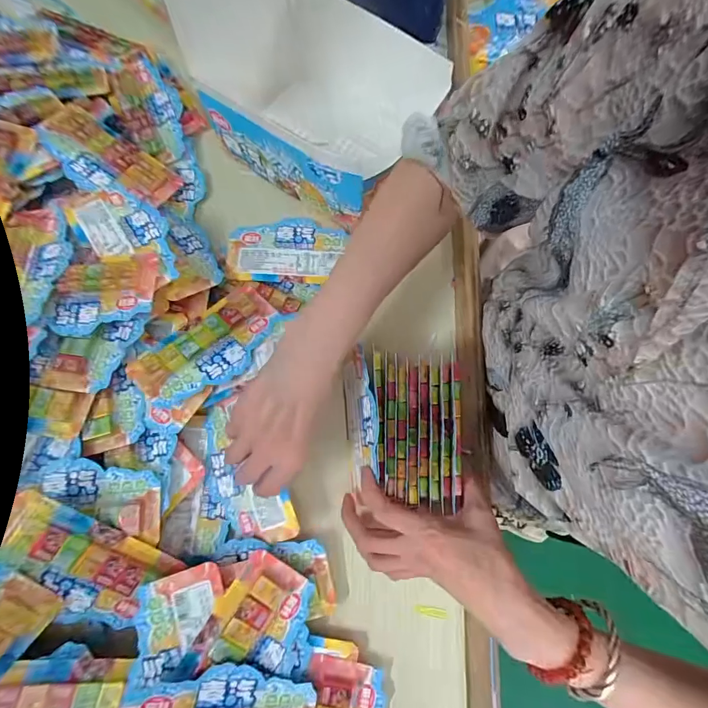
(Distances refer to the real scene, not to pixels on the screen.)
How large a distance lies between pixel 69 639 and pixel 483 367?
1.412 ft

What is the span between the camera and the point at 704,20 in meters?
0.160

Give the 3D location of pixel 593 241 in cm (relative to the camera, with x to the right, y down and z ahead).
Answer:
(13.2, -6.2, 21.2)

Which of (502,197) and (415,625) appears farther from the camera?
(415,625)

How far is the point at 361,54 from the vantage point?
1.383ft

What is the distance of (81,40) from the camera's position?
48.5 cm

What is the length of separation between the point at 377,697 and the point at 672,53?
468 millimetres

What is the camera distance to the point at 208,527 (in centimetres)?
35.6

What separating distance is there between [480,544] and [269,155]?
0.418 metres

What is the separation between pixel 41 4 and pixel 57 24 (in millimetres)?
74

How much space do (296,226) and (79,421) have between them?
0.946ft

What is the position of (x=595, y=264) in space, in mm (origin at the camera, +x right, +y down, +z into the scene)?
(131, -49, 209)

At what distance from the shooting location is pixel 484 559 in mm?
291

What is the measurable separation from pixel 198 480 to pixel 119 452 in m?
0.076

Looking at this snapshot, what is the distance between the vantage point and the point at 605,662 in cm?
25.3

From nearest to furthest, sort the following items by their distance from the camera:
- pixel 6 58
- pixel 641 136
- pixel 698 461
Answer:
pixel 698 461
pixel 641 136
pixel 6 58

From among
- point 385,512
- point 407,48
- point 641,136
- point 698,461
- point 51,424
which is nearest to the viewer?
point 698,461

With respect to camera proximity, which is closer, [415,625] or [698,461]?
[698,461]

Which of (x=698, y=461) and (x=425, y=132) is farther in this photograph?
(x=425, y=132)

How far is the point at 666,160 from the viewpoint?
185mm

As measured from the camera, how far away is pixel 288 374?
0.303 m

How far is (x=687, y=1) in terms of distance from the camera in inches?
6.59

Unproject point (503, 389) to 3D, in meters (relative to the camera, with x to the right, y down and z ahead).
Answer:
(0.143, 0.034, 0.368)
